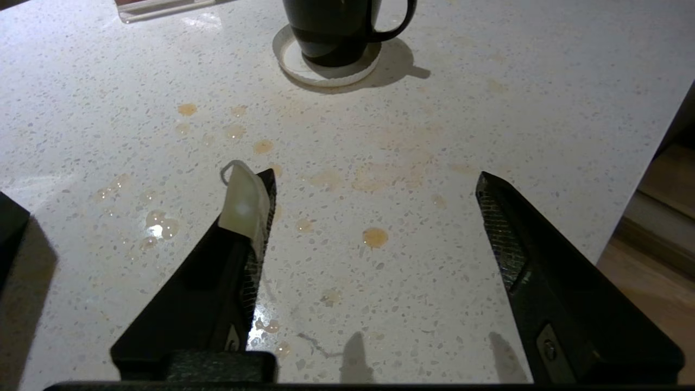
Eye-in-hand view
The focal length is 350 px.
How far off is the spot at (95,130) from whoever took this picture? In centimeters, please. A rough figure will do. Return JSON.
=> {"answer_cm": 28}
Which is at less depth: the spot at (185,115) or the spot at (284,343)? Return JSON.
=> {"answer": "spot at (284,343)"}
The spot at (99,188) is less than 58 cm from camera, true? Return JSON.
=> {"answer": true}
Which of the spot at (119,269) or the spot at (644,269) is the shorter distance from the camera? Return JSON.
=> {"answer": "spot at (119,269)"}
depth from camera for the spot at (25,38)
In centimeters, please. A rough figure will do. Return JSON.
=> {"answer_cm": 35}
